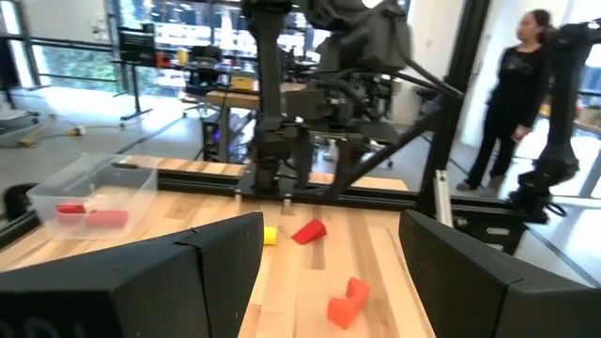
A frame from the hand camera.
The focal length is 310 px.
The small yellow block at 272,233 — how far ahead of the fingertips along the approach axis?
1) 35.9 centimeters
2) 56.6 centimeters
1
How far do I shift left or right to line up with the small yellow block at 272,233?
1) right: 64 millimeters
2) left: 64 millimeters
2
